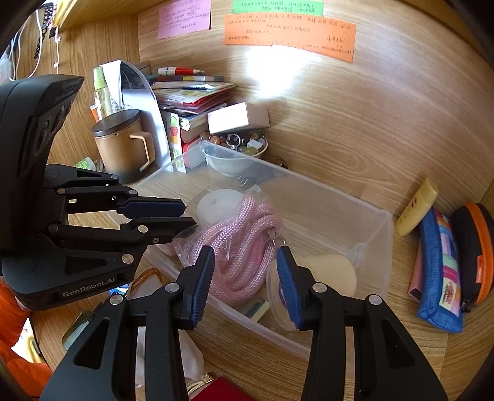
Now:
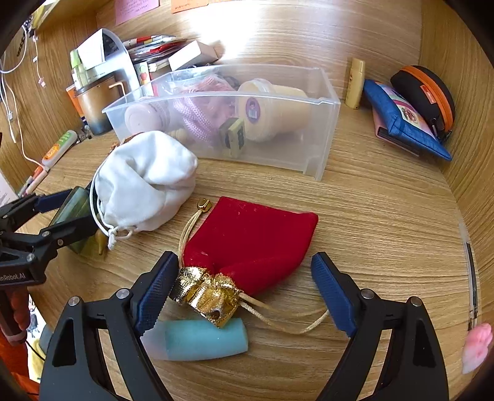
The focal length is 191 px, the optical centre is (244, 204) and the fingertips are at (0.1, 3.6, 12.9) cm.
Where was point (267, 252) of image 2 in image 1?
out of view
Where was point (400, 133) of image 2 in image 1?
[428, 318]
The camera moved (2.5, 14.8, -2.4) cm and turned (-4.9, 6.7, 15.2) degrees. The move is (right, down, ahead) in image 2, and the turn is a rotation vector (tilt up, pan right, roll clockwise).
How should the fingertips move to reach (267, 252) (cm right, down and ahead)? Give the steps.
In image 1: out of view, so can't triangulate
Estimated depth ≈ 11.2 cm
Right of the camera = (x - centre x) · depth / focal length = (267 - 244) · 11.2 / 191 = 1.3 cm
Down from the camera = (y - centre y) · depth / focal length = (252 - 204) · 11.2 / 191 = 2.8 cm
Offset = (right, down, depth) - fingertips = (1.3, 2.8, 11.2) - (0.1, 3.6, 12.9) = (1.2, -0.8, -1.7) cm
Would the fingertips close on that exact spot? maybe
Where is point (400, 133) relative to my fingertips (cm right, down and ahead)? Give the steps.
In image 1: (428, 318)
Lens distortion: too large to triangulate
Estimated depth ≈ 16.2 cm
Right of the camera ≈ 19.2 cm
Down from the camera ≈ -8.8 cm
Offset = (right, down, depth) - fingertips = (19.2, -8.8, 16.2) - (0.1, 3.6, 12.9) = (19.1, -12.4, 3.3) cm
Would the fingertips close on that exact spot? no
